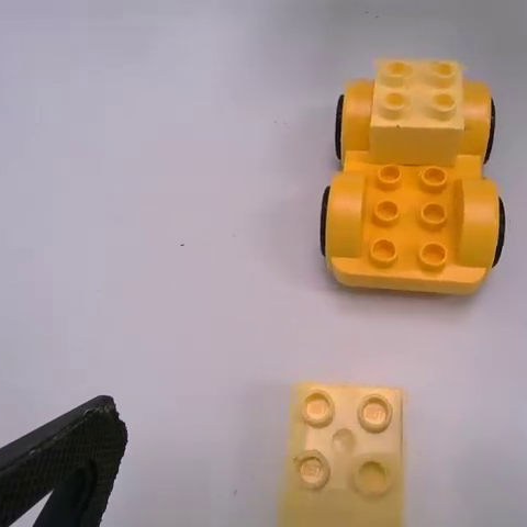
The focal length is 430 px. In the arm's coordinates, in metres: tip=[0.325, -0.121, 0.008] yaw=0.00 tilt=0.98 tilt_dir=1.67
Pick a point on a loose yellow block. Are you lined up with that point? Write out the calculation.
Loose yellow block: at (344, 489)
Spot straight below the gripper: (342, 440)
Offset right in the image ≈ 0.000 m
Offset up in the image ≈ -0.012 m
Image right, in the arm's axes = (cos(yaw), sin(yaw)) = (cos(0.00), sin(0.00)) = (1.000, 0.000)
Image up, in the arm's axes = (-sin(yaw), cos(yaw)) = (0.000, 1.000)
Move = offset right · image right + offset up · image up = 0.000 · (1.000, 0.000) + (-0.012) · (0.000, 1.000) = (0.000, -0.012) m
Target = tip + move = (0.325, -0.121) + (0.000, -0.012) = (0.325, -0.133) m
Length of the move = √(0.000² + (-0.012)²) = 0.012 m
Lined up (within 0.02 m)? 0.012 < 0.02, so yes
